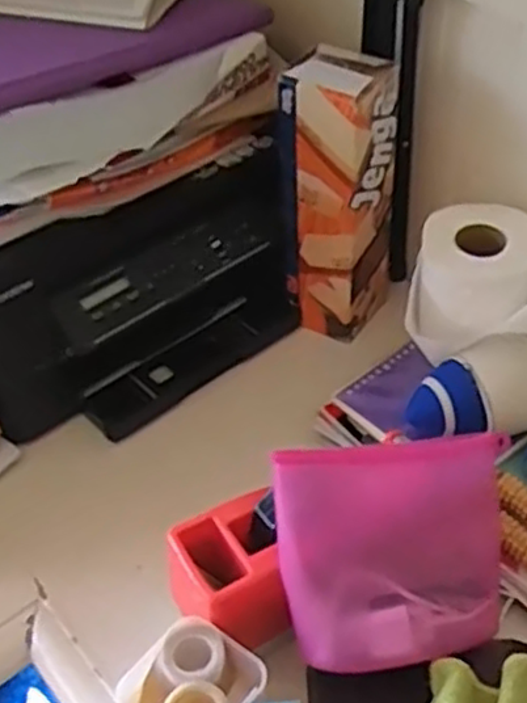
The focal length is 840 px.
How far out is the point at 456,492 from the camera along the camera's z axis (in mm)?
604

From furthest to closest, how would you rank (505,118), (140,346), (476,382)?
(140,346) > (505,118) > (476,382)

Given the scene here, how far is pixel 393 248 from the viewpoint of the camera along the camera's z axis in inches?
34.87

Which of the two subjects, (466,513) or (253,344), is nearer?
(466,513)

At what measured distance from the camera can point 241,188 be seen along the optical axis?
0.810m

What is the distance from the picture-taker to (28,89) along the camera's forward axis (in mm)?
704

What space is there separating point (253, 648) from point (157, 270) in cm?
35.0

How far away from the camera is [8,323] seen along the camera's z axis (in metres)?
0.700

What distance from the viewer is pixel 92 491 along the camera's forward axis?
31.29 inches

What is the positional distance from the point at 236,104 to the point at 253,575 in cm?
46.1

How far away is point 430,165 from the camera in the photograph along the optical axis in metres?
0.850

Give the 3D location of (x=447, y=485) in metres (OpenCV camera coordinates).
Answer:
(0.134, 0.098, 0.603)

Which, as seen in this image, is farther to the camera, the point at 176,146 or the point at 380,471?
the point at 176,146

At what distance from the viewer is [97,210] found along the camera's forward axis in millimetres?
767

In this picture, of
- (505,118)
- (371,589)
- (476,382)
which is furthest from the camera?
(505,118)

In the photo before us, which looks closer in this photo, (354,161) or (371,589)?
(371,589)

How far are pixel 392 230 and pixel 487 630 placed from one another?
1.419 feet

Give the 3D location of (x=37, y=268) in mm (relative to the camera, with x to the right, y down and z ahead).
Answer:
(-186, -68, 706)

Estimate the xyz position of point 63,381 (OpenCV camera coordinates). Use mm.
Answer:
(-183, 27, 783)

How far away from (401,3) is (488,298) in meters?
0.271

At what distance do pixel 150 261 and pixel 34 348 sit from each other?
13.0cm

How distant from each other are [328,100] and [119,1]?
0.234 m

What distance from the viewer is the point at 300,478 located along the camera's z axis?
561 mm
